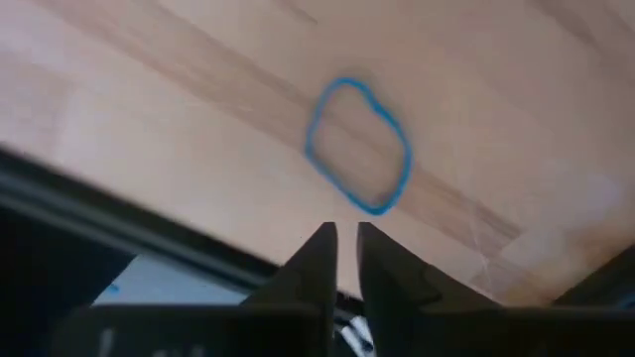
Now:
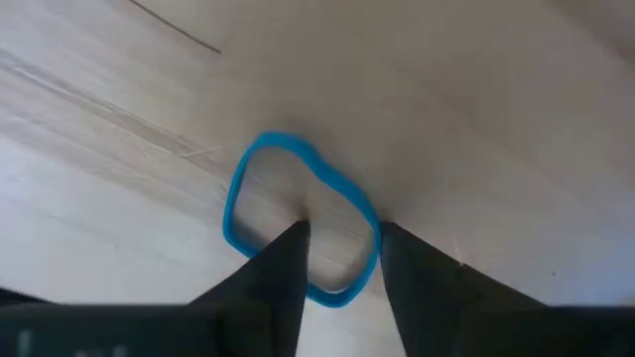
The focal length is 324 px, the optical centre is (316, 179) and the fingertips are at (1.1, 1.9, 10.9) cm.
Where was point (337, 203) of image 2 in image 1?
[381, 131]
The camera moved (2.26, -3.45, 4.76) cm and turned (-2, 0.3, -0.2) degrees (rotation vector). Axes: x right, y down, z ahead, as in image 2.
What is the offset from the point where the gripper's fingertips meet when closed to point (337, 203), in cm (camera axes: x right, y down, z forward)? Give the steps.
Match in image 1: (381, 131)
Lens distortion: small
Without the rotation = (381, 131) rotated by (2, -0.3, 0.2) degrees = (380, 120)
Disparity in y = 120 − 203 = -83 px
Pixels from centre = 120 − 179 = -59 px
Depth = (focal length × move down − pixels from centre × move ahead) / disparity = (324 × (-3.45) − (-59) × 4.76) / (-83) = (-1117.8 − (-280.84)) / (-83) = -836.96 / (-83) = 10.1 cm
Right of the camera = (x − centre x) × depth / focal length = (337 − 316) × 10.1 / 324 = 0.7 cm
Down from the camera = (y − centre y) × depth / focal length = (203 − 179) × 10.1 / 324 = 0.7 cm
From the fingertips = (right, down, depth) − fingertips = (0.7, 0.7, 10.1) − (1.1, 1.9, 10.9) = (-0.4, -1.2, -0.8) cm
Between the fingers? maybe
